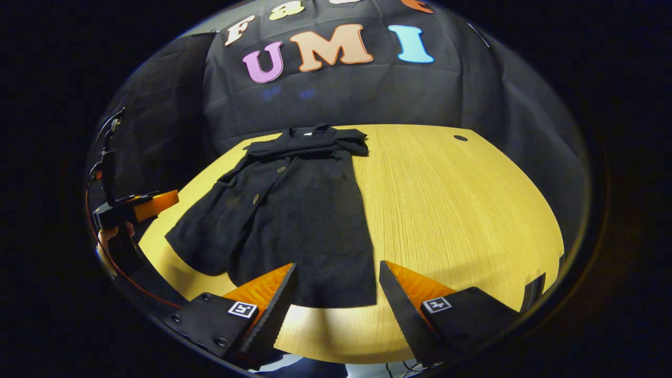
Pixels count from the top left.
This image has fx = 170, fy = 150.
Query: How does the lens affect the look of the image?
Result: It is a wide fisheye view, with curved edges and dark areas around a rounded frame.
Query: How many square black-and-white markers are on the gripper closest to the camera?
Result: Two markers.
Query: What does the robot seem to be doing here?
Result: It seems to be folding a dark garment laid out on a flat surface.
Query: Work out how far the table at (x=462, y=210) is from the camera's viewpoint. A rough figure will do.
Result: 22cm
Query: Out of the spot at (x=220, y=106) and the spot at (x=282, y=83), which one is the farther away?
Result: The spot at (x=220, y=106)
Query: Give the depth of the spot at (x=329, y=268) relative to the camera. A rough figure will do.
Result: 19cm
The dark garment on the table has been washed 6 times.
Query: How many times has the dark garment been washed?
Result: The dark garment has been washed 6 times.
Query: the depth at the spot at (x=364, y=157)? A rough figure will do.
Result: 39cm
